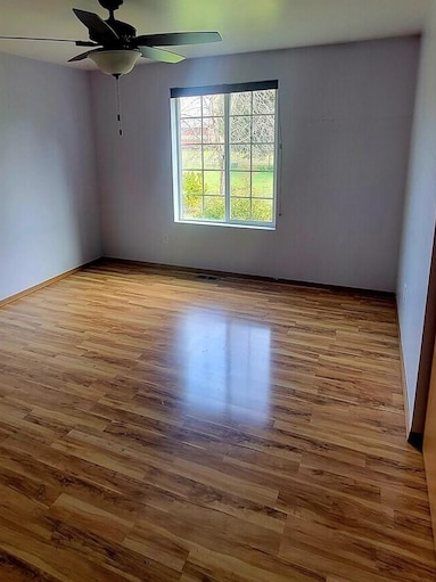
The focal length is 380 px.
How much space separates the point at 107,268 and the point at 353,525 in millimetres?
3797

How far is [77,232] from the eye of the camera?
456cm

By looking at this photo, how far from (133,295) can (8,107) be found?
218 cm

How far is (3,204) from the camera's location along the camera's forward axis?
3515 millimetres

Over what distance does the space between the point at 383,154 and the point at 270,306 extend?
5.75 feet

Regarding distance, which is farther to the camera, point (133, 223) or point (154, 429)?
point (133, 223)

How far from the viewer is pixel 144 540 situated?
1.65 metres

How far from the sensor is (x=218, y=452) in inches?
81.3

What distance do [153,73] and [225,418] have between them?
359 cm

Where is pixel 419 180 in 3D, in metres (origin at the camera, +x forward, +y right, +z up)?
(2.47, 1.32, 0.75)

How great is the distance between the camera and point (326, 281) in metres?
4.04

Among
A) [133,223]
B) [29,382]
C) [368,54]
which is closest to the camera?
[29,382]

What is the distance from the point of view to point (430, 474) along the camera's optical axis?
1.82 meters

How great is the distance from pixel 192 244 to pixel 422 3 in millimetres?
3044

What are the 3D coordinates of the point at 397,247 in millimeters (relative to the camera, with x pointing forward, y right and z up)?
(3652, 1699, 445)

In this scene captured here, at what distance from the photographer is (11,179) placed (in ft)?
11.6

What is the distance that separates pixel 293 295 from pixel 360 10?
8.08 ft

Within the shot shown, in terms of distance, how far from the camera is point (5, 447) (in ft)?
6.81

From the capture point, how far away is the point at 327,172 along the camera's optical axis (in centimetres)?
364

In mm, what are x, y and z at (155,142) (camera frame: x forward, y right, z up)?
(4192, -732, 1744)

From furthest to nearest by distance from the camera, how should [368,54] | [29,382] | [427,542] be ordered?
[368,54] → [29,382] → [427,542]

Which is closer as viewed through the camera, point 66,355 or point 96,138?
point 66,355

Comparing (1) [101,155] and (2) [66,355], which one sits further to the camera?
(1) [101,155]
